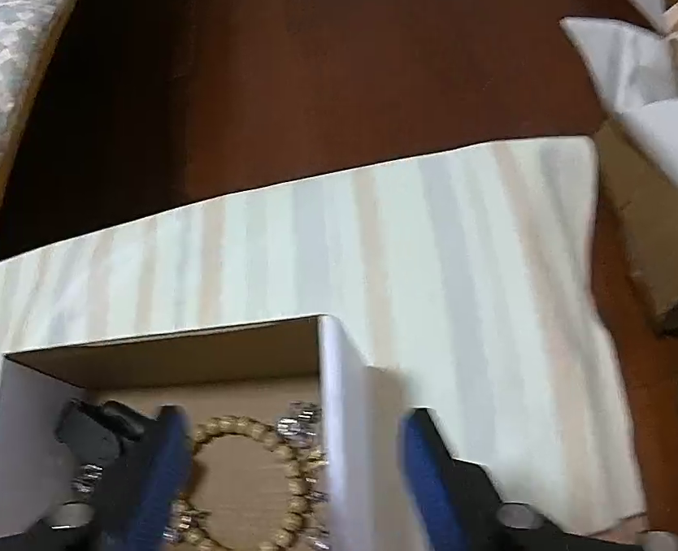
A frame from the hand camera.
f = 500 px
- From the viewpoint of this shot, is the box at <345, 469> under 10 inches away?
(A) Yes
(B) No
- A
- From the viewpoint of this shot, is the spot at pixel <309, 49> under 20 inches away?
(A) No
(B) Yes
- A
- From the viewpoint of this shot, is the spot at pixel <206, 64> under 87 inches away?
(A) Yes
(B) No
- A
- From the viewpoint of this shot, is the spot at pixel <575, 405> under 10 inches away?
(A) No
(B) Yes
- B
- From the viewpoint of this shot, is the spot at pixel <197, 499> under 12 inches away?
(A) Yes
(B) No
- A
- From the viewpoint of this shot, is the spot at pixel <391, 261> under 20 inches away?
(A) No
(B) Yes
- B
